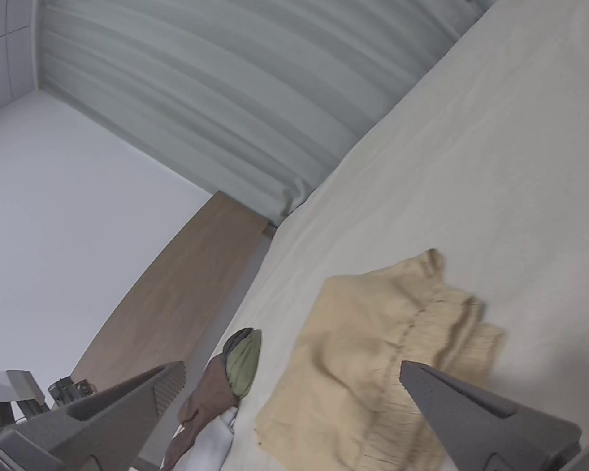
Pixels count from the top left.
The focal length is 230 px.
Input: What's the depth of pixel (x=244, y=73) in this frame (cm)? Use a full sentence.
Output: From where the picture was taken, pixel (x=244, y=73) is about 93.0 cm away.
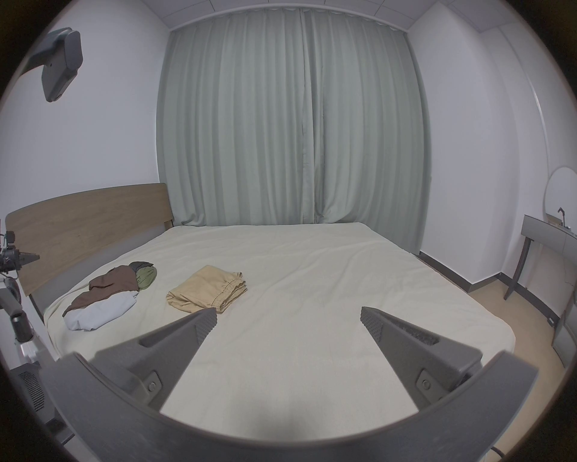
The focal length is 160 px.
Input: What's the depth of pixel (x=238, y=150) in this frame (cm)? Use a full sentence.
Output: From where the picture was taken, pixel (x=238, y=150) is about 128.6 cm away.
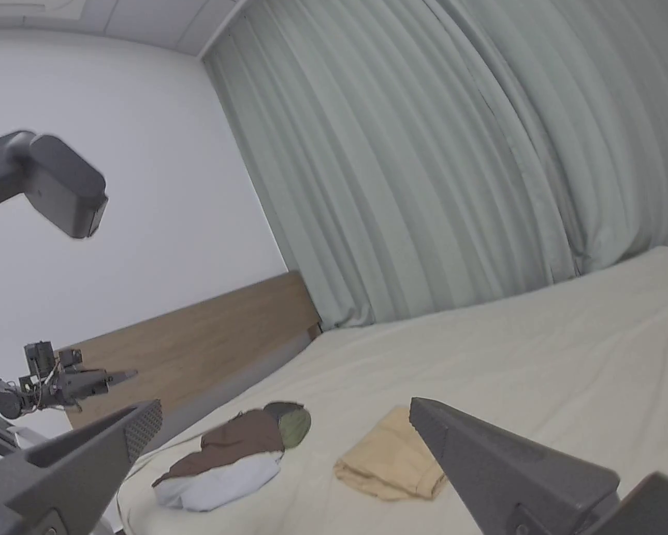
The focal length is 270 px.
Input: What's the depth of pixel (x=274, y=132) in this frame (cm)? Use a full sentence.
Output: From where the picture was taken, pixel (x=274, y=132) is about 164.0 cm away.
